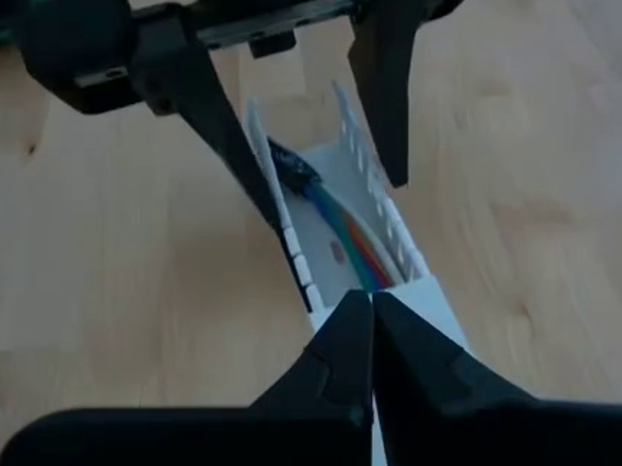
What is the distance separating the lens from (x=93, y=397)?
208mm

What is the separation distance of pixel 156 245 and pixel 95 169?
0.236 feet

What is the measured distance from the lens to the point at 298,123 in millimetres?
290

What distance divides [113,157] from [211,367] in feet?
0.488

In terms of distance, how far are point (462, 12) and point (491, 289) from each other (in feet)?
0.714

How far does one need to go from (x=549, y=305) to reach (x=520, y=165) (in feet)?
0.276

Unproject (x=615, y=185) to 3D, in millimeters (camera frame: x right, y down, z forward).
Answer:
(163, -25, 248)

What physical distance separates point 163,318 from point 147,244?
0.045 metres

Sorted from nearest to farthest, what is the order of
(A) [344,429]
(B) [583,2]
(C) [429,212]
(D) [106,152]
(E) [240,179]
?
(A) [344,429]
(E) [240,179]
(C) [429,212]
(D) [106,152]
(B) [583,2]

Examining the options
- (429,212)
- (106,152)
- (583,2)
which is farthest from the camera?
(583,2)

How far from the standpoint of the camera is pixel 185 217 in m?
0.258

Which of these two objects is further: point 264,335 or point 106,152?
point 106,152

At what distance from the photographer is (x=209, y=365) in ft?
0.694

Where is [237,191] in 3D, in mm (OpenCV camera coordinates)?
(-41, -23, 264)

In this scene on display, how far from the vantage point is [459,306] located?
218 millimetres

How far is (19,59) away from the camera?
1.128ft

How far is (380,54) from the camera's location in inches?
7.72

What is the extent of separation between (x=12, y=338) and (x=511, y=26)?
355 millimetres

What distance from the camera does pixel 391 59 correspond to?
0.196 m

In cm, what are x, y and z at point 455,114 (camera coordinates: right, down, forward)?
(8.7, -7.1, 28.4)

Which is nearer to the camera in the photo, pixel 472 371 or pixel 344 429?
pixel 344 429

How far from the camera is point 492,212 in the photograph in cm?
24.5

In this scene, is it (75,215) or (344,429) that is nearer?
(344,429)
